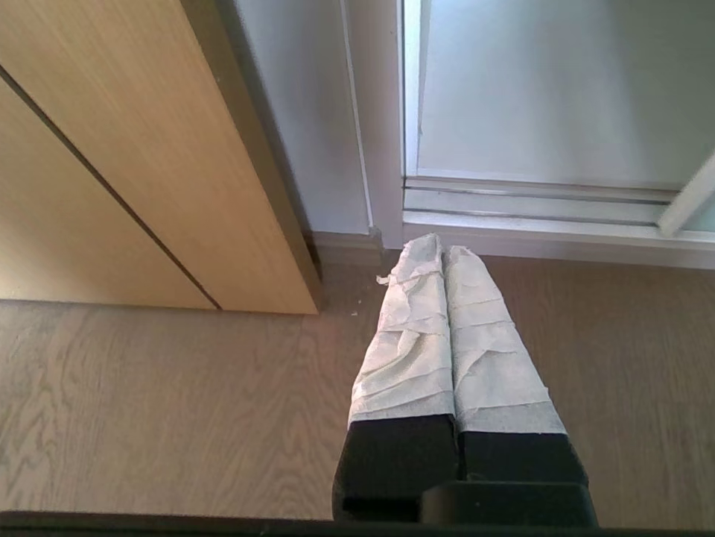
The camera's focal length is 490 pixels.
Q: How much distance separates the camera from point [360, 275]? Round it.
A: 79 cm
Q: Is point [687, 435] less than 100 cm from the camera? True or false?
A: True
Q: Is point [394, 168] nearer to the point the photo was taken from than point [307, 374]? True or false?
A: True
Q: Can you tell if point [600, 285] is more than 140 cm away from the camera? True or false?
A: False
